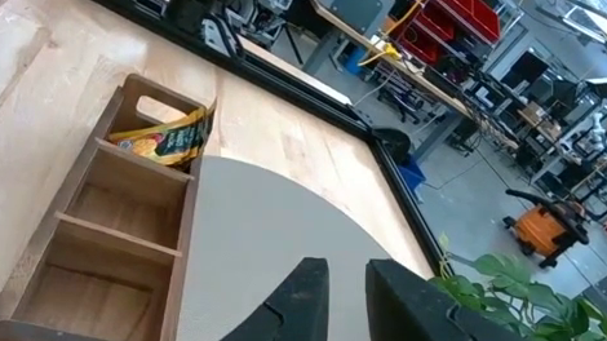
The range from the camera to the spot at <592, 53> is 4.5 m.
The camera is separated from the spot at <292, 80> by 0.7 m.
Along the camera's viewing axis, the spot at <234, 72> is 0.6 m out.
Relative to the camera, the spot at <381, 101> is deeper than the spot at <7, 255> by 3.7 m.
